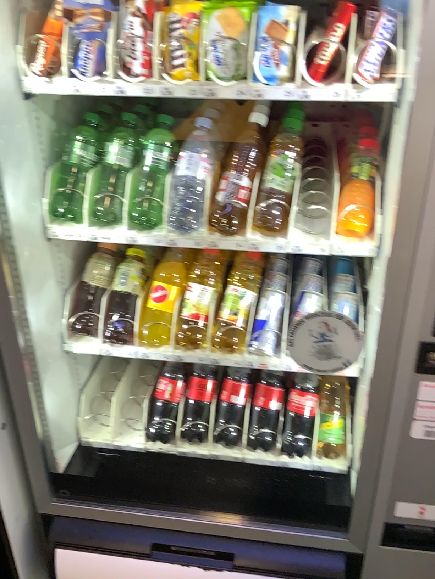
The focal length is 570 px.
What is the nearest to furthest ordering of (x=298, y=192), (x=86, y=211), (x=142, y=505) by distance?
(x=86, y=211), (x=142, y=505), (x=298, y=192)

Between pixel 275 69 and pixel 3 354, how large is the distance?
705mm

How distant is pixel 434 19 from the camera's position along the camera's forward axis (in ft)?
2.28

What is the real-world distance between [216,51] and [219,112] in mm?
461

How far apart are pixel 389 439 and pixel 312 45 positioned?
69 centimetres

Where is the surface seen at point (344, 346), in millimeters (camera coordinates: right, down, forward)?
(214, 96, 955)

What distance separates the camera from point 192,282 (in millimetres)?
1238

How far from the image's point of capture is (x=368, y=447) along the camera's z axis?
1.01 meters

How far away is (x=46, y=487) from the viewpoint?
1239 mm

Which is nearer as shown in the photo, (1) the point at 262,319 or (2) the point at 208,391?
(1) the point at 262,319

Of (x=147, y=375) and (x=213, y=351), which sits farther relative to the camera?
(x=147, y=375)

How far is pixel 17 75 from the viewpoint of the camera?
98cm

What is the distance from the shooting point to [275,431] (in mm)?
1381

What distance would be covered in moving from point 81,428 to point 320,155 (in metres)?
0.92

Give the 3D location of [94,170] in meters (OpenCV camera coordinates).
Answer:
(-0.24, -0.23, 1.12)

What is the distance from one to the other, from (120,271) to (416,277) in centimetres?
66

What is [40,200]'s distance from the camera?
110 centimetres

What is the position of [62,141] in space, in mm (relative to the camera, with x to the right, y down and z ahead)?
(-317, -302, 1155)

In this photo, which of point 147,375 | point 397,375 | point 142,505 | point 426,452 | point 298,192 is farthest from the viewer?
point 147,375

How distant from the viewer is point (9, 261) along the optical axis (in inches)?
39.7

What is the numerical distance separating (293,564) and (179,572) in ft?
0.77

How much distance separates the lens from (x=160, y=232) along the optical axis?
1.12m

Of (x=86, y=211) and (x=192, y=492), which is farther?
(x=192, y=492)
